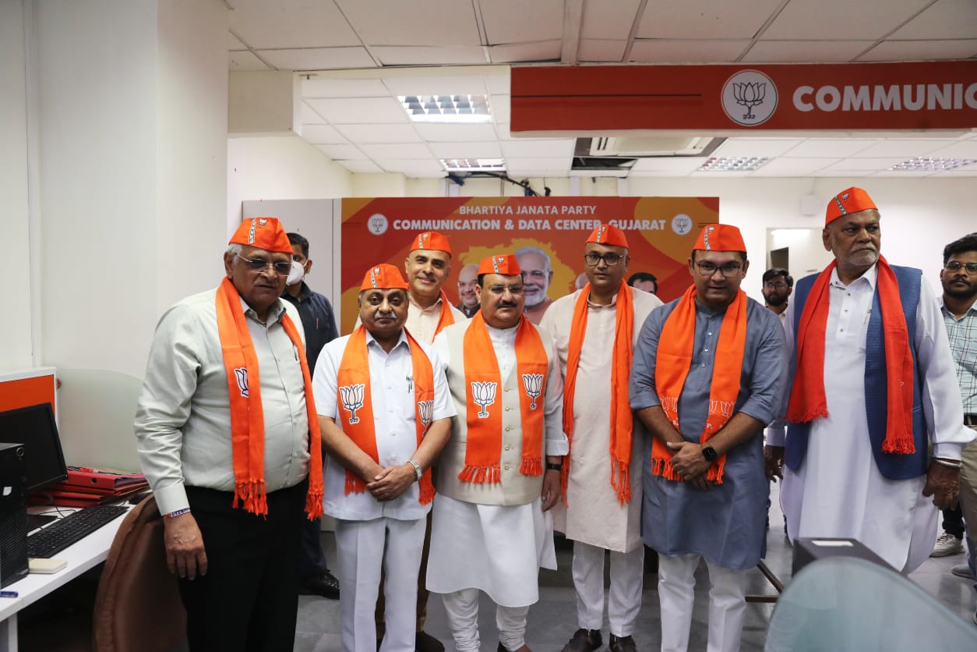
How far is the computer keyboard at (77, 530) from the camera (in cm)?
214.3
